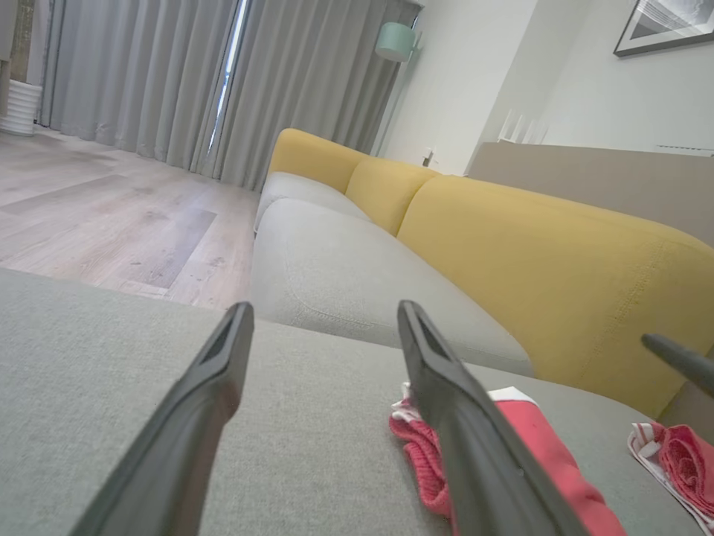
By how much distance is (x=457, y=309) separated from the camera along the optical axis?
2.674 ft

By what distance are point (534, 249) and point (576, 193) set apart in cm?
49.6

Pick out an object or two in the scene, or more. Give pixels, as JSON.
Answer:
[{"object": "garment", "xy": [535, 436]}]

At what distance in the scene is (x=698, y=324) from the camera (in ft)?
2.47

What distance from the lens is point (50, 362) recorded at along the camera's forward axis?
9.30 inches

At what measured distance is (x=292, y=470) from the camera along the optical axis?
22.9cm

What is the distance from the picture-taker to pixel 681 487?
1.214 feet

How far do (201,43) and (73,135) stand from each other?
1405 millimetres

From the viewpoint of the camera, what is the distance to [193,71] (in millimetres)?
3120

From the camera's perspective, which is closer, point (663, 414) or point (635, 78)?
point (663, 414)

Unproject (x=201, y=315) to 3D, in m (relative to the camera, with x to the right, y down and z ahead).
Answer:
(-0.175, 0.053, 0.393)

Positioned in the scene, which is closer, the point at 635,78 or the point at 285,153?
the point at 635,78

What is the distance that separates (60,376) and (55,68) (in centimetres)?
389.3

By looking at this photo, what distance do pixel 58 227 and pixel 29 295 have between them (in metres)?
1.28

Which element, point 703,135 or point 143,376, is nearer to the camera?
point 143,376

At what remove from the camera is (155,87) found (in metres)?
3.09

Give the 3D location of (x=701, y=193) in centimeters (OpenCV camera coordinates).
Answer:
(84.2, -18.1, 93.7)

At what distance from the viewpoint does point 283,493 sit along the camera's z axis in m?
0.21
